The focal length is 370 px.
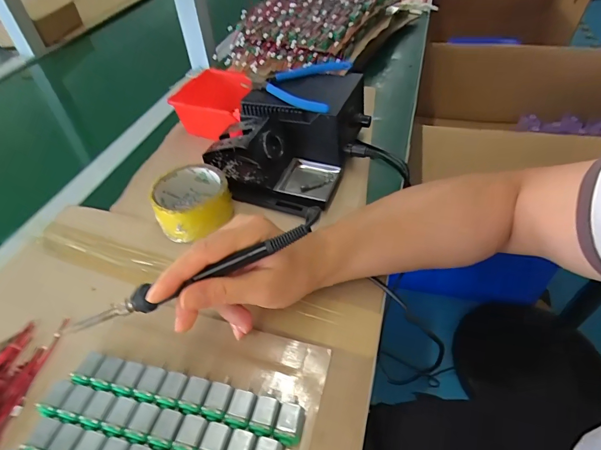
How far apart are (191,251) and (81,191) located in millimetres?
387

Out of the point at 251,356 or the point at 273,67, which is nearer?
the point at 251,356

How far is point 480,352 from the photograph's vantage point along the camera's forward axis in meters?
1.01

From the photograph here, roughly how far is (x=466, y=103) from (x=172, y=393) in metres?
1.19

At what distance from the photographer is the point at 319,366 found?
31.9 cm

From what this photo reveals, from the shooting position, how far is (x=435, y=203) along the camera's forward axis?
366 millimetres

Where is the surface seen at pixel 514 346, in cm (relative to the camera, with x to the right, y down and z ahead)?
(56.7, 32.1, 98.6)

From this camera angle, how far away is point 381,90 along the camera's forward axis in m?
0.64

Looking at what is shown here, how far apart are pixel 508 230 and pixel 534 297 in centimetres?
100.8

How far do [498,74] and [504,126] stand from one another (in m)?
0.22

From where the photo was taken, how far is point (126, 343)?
13.10 inches

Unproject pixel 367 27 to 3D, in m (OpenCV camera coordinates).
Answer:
(0.127, -0.375, 0.707)

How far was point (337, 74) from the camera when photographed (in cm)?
51.2

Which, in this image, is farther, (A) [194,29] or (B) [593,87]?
(B) [593,87]

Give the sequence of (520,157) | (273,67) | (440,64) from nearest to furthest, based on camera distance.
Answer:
(273,67)
(520,157)
(440,64)

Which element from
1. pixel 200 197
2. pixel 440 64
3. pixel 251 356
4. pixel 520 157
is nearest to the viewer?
pixel 251 356

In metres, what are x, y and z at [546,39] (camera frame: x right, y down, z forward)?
(1.226, -0.926, 1.859)

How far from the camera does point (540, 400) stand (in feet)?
3.00

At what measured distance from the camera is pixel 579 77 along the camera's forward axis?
1061 millimetres

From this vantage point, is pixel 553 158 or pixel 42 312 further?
pixel 553 158

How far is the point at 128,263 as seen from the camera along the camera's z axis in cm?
40.6

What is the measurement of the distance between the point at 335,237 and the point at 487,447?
38.0 centimetres

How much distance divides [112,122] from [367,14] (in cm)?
78.9
